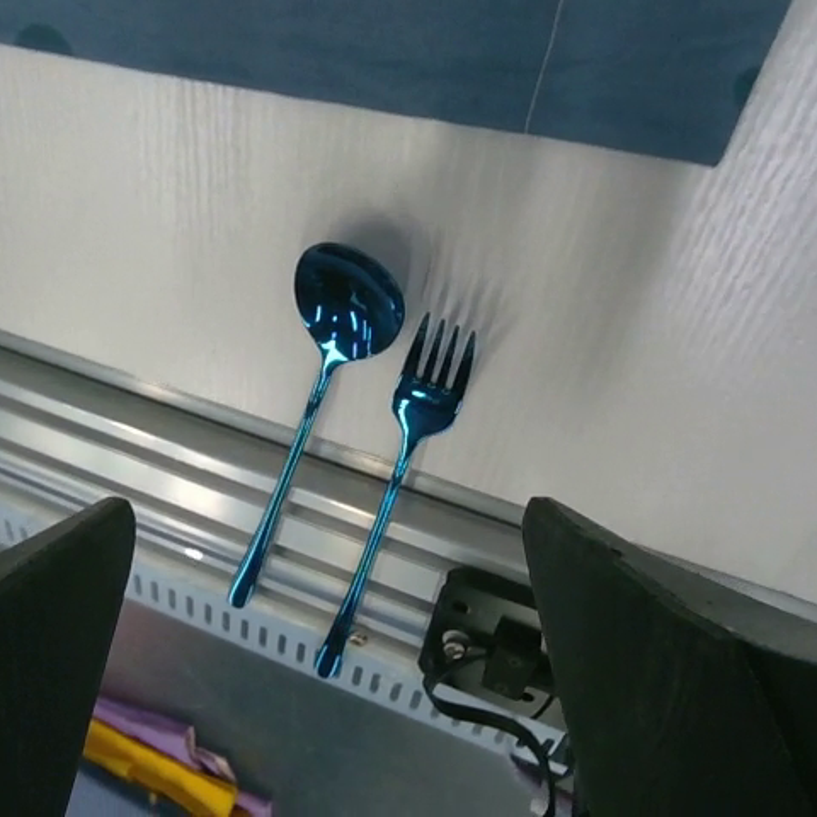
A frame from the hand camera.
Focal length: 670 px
A hand sweeping in sideways from the right side of the frame would come level with which one first, the fork at [424, 399] or the spoon handle at [244, 586]?
Answer:
the fork
Which way should I push the spoon handle at [244, 586] to get it closer to the fork at [424, 399]: left or right, from the camera's view?
Answer:
right
If this photo were flipped upside down, would the spoon handle at [244, 586] appear above the fork at [424, 399]?
Answer:
yes
